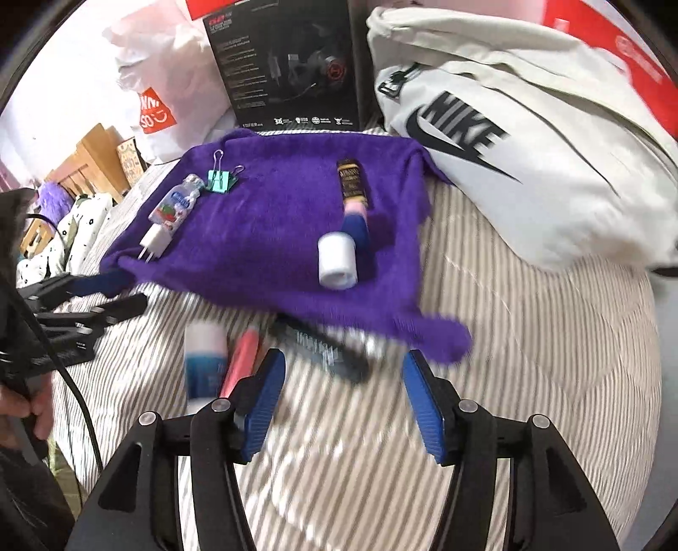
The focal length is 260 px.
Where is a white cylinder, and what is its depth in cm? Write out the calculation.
Pixel: (337, 272)
Endpoints: (334, 232), (339, 289)
Span in pixels = sqrt((339 - 334)**2 + (289 - 232)**2) = 57 px
Physical span ~ 4.4 cm
Depth = focal length * physical span / span in pixels = 260 * 4.4 / 57 = 20.1 cm
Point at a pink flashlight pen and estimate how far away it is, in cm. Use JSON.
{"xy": [241, 368], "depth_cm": 16.4}
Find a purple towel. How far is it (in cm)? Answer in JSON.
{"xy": [245, 247], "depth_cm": 23.8}
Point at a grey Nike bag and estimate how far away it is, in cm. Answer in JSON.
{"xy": [526, 117], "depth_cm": 13.1}
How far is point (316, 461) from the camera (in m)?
0.151
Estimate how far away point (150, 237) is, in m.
0.233
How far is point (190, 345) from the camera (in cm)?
16.5
